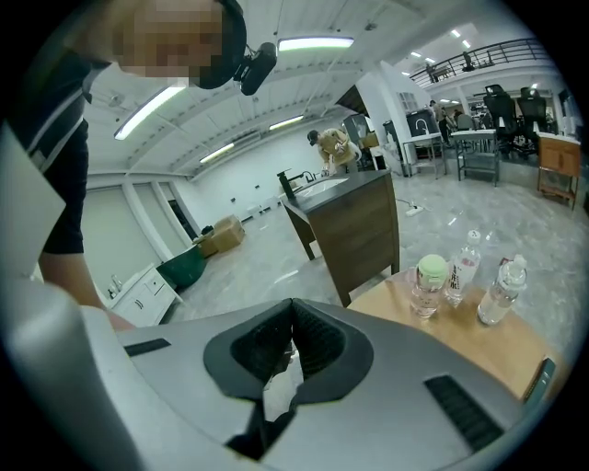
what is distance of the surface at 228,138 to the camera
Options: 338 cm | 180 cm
338 cm
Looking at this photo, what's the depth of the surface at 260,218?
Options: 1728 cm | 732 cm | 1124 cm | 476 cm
476 cm
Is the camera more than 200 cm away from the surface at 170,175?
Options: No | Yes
Yes
